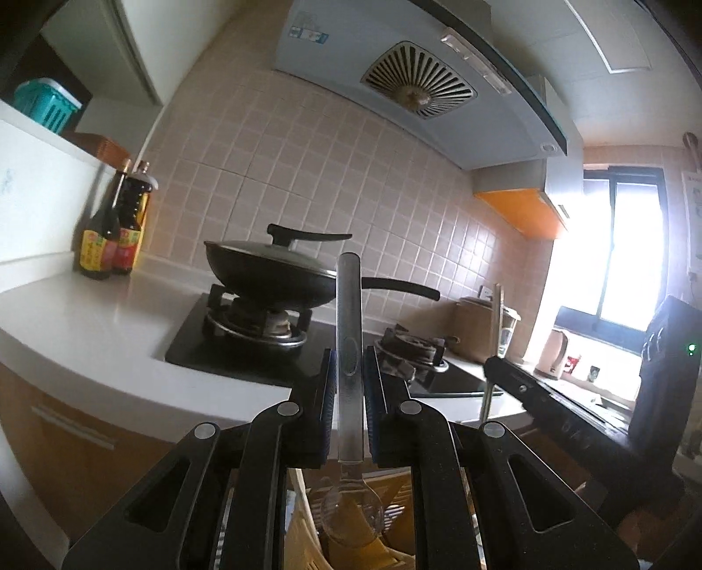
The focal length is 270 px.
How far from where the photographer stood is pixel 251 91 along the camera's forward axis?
2.145ft

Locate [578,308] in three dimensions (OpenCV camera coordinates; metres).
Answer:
(1.355, 0.109, 1.177)

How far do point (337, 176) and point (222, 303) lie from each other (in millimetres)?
551

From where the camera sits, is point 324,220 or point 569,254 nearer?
point 324,220

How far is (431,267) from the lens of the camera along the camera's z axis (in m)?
1.05

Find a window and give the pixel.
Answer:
(622, 245)

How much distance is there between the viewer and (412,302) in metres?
1.04

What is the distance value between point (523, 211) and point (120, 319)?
55.72 inches

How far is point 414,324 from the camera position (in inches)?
41.95

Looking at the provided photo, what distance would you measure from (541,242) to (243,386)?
1.55 meters

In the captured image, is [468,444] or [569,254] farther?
[569,254]

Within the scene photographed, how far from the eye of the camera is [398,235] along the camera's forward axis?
0.96m

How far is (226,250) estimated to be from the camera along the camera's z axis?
0.41m

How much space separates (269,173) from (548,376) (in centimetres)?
148.3

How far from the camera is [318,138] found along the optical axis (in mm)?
779

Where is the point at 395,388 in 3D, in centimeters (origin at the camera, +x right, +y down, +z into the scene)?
(1.7, 3.6, 9.5)

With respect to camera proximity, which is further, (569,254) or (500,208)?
(569,254)

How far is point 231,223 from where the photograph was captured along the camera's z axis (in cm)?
72.9
